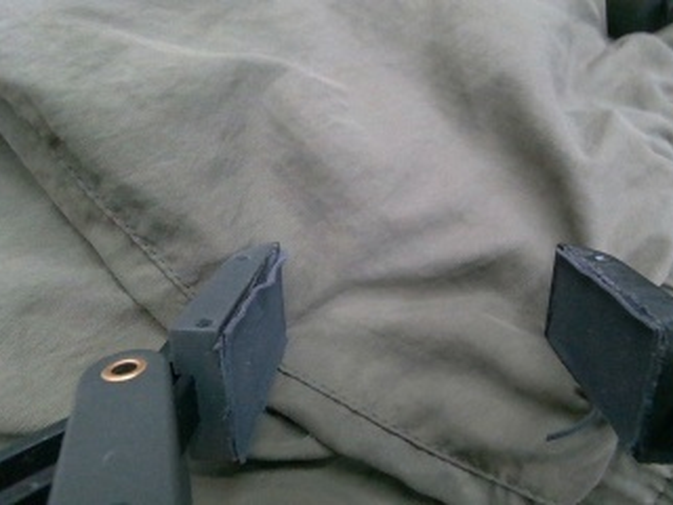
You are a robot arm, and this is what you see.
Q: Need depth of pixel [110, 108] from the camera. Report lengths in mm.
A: 123 millimetres
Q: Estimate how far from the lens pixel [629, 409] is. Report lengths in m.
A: 0.07 metres
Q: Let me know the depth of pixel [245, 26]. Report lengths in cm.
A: 17 centimetres
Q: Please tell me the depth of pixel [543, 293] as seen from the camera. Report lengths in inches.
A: 5 inches
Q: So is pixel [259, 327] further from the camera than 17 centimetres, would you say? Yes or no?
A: No
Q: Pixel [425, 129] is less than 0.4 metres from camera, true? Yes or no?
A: Yes
